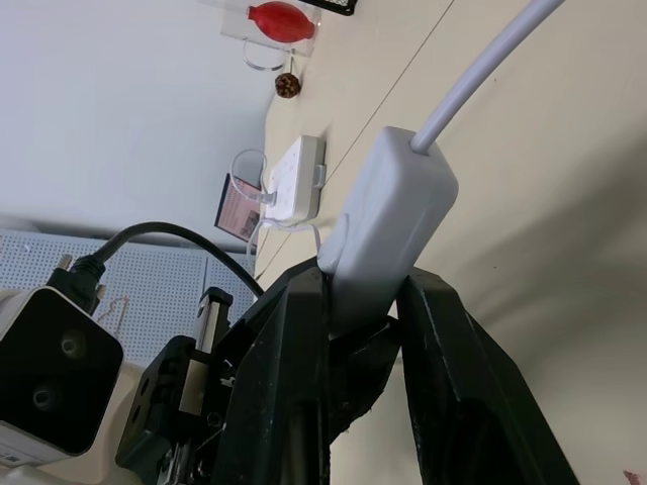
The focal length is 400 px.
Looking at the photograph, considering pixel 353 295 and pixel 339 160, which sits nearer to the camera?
pixel 353 295

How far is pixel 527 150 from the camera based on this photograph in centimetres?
15.2

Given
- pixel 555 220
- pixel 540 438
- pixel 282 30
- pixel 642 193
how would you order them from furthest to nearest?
pixel 282 30, pixel 555 220, pixel 642 193, pixel 540 438

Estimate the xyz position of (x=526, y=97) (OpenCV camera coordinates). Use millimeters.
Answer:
(82, -57, 157)

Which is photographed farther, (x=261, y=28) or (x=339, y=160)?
(x=261, y=28)

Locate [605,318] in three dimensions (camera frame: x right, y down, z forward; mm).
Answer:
(85, 23, 116)

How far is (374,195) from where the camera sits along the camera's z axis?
7.5 cm

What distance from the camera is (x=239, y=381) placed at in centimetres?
6.5

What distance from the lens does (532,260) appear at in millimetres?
143

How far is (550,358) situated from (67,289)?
0.171m

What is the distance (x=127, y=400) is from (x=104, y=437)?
0.014 metres

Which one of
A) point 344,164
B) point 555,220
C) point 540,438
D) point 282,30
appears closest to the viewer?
point 540,438

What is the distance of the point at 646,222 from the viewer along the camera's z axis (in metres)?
0.109

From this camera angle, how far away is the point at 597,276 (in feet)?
0.394

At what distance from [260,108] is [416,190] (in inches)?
29.92

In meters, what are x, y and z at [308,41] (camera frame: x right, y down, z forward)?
(-0.012, -0.267, 0.528)

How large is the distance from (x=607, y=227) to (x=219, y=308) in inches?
5.92

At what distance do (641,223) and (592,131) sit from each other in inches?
1.38

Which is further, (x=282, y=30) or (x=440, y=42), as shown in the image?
(x=282, y=30)

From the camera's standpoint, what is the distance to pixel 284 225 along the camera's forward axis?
18.52 inches

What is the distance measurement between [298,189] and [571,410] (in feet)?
1.052

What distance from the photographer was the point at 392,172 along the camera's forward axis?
71 millimetres

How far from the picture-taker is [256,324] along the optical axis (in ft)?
0.476
